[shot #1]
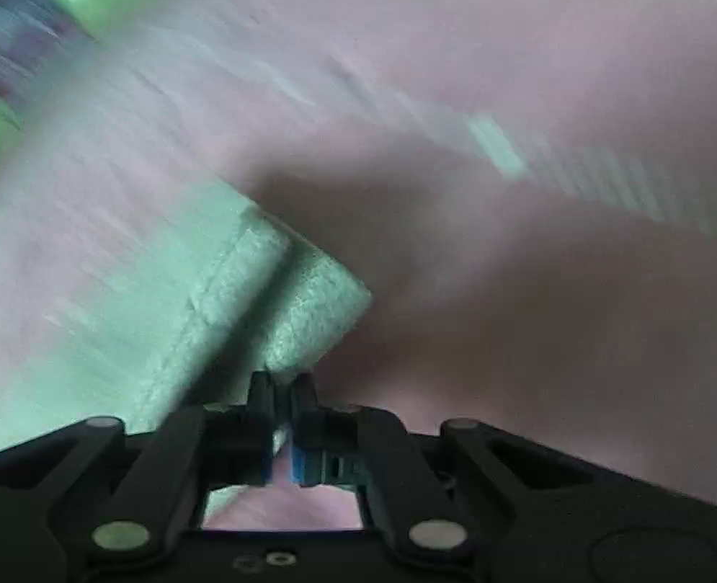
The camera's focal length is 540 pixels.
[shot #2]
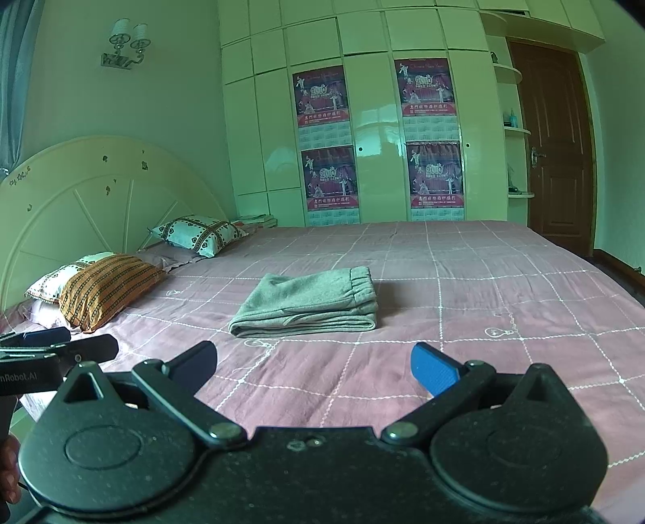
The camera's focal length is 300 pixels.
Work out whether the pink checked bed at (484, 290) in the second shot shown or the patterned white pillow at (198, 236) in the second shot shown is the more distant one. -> patterned white pillow
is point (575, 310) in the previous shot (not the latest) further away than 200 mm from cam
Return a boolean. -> False
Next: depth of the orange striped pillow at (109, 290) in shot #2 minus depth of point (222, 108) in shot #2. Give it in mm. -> -1324
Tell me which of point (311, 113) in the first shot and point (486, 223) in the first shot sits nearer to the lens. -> point (486, 223) in the first shot
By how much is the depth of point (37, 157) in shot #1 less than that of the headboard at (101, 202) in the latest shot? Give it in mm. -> 525
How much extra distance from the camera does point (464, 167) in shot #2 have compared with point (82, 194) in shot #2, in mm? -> 791
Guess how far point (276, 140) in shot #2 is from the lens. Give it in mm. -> 2125
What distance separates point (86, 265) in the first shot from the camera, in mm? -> 314
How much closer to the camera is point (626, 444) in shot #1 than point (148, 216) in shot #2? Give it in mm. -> 1335
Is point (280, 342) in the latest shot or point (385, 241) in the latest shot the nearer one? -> point (280, 342) in the latest shot
